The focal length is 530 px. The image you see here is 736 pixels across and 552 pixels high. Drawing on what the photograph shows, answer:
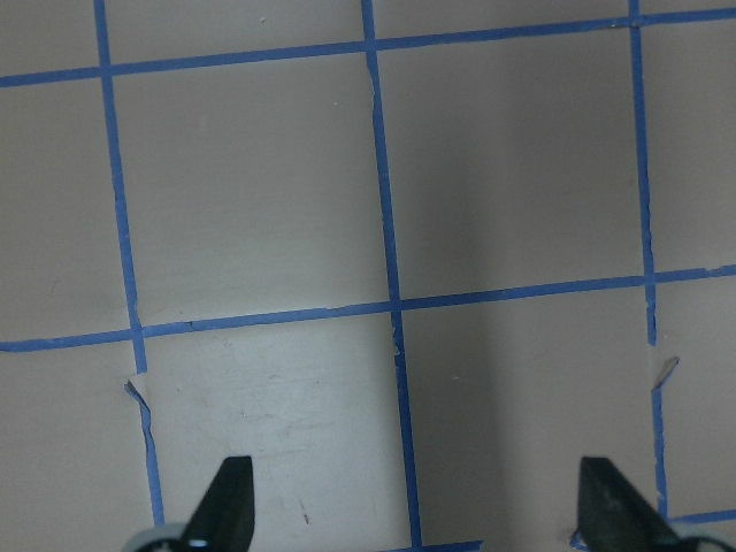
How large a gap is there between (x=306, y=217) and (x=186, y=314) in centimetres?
14.3

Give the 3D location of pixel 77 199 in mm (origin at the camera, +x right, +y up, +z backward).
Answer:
(-270, 69, -485)

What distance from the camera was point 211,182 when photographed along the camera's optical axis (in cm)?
48.8

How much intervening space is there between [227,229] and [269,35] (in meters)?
0.180

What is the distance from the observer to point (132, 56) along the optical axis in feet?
1.571

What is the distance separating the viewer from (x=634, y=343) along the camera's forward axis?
1.672 feet

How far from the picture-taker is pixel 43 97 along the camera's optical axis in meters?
0.478

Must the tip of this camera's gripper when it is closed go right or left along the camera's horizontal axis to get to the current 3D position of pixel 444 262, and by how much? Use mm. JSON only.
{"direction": "right", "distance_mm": 55}

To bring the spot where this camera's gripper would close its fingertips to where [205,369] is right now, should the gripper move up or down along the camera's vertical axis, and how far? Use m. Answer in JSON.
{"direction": "down", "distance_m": 0.030}

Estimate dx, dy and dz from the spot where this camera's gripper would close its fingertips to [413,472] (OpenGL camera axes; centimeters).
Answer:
(2.7, -13.1, -35.0)

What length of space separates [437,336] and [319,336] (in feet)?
0.367

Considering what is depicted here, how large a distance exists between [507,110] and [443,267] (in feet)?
0.513

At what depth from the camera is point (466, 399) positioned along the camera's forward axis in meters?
0.508

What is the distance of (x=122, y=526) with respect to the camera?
50.6 centimetres

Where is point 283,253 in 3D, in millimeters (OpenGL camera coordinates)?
(-83, 20, -494)

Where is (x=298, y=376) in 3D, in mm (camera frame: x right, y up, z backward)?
(-70, -96, -502)

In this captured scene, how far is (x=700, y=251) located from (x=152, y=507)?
1.894 ft

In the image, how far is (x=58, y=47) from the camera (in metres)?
0.476

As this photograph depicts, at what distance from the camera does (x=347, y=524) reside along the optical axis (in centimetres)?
51.2

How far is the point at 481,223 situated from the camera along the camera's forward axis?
1.633ft

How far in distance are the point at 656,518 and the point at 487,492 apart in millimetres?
434

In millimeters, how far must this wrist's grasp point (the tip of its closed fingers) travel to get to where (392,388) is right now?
348
